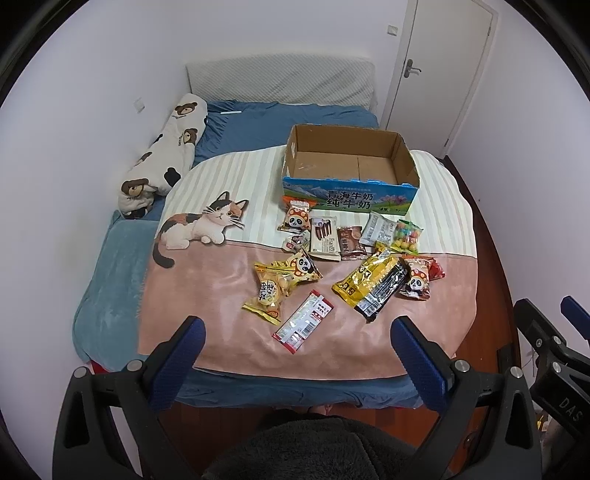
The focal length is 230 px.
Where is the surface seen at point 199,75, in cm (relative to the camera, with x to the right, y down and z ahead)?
(-82.0, -146.3, 131.6)

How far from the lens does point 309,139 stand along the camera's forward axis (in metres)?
0.661

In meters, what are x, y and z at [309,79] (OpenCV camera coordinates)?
(0.082, -1.392, 1.439)

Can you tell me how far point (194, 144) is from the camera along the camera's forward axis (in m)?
1.210

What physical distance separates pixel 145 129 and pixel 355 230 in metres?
1.387

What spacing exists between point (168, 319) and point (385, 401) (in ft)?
2.674

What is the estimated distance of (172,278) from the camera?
501 millimetres

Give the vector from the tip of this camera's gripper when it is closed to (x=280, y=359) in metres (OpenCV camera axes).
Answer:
(-0.041, 0.203, 0.340)

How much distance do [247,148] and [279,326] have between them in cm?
115.8

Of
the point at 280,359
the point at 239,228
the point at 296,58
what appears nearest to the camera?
the point at 280,359

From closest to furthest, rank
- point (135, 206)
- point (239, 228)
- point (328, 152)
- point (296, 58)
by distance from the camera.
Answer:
point (239, 228) → point (328, 152) → point (135, 206) → point (296, 58)

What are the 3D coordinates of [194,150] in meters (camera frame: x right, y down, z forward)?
(-0.658, -0.647, 1.219)

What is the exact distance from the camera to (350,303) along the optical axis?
508 mm

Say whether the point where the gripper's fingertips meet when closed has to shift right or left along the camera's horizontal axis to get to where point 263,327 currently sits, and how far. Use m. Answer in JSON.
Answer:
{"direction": "left", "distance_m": 0.079}

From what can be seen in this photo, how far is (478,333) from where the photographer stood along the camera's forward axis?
1213mm

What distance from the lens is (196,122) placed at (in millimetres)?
1255

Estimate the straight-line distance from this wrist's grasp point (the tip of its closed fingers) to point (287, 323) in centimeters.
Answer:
38.0

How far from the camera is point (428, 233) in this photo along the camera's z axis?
0.562 metres

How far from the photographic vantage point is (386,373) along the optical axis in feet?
1.558

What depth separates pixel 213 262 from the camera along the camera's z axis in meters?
0.523

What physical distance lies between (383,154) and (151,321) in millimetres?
845

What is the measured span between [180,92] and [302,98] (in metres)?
1.008

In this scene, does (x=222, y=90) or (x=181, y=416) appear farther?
(x=222, y=90)

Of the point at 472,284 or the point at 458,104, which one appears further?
the point at 458,104

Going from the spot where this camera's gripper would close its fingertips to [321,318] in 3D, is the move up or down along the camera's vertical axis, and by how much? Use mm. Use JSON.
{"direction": "down", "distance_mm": 113}

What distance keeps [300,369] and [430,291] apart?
373 millimetres

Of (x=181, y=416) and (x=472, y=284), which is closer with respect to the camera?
(x=472, y=284)
